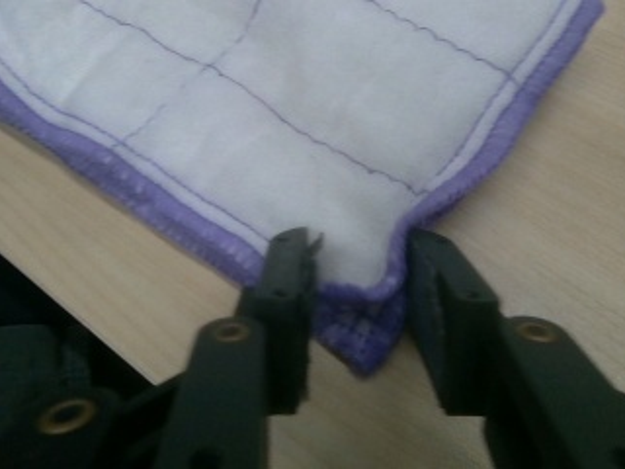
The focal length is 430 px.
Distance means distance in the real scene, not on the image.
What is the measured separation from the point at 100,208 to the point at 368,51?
92 mm

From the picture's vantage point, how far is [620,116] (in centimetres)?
13.0

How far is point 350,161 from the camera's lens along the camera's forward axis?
10.4 cm

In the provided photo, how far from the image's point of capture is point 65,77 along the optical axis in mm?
146

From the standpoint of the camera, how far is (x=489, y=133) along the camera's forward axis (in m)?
0.098

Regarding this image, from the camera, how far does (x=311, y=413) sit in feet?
0.353

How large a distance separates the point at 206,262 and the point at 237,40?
0.077 metres

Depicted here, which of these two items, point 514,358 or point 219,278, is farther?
point 219,278

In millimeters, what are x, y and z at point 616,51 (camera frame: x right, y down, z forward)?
(101, -61, 138)

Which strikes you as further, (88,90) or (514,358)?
(88,90)

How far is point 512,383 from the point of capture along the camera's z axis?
6.0 cm

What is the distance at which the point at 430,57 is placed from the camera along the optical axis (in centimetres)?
11.0

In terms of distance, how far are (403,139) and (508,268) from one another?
0.048m

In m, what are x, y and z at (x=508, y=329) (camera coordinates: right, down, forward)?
(0.031, 0.015, 0.066)

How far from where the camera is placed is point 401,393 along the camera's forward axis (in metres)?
0.107

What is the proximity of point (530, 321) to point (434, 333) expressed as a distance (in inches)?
0.65
